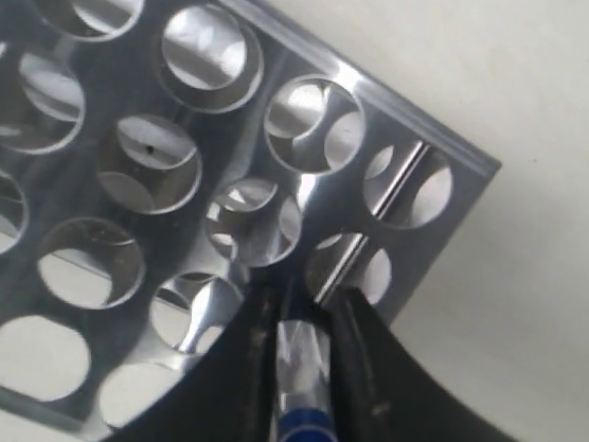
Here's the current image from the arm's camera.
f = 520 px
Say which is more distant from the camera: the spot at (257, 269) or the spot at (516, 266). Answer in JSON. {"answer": "spot at (516, 266)"}
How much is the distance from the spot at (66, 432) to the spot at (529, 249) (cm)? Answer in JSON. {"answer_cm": 19.6}
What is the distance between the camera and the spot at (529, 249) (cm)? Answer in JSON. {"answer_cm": 23.7}
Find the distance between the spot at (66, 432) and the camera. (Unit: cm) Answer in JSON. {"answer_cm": 13.1}
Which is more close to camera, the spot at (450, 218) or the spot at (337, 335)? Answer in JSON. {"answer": "spot at (337, 335)"}
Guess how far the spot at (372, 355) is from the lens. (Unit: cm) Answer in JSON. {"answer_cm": 8.8}
